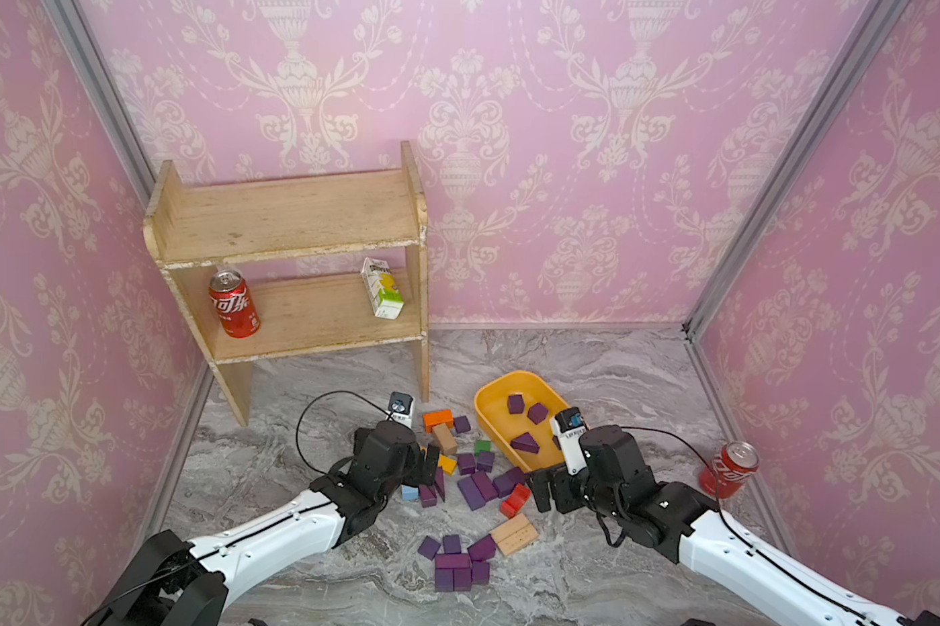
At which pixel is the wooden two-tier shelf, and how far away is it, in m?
(300, 315), 0.959 m
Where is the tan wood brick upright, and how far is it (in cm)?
(447, 441), 100.0 cm
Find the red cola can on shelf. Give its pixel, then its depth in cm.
(230, 297), 83.9 cm
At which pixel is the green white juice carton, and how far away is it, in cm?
(381, 287), 92.5 cm
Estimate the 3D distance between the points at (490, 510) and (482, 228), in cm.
57.2
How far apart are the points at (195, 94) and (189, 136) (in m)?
0.081
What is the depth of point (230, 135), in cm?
90.4
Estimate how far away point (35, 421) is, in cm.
71.1
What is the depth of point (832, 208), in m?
0.851
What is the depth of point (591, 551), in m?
0.881
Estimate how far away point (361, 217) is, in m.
0.795
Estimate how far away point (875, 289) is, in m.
0.774
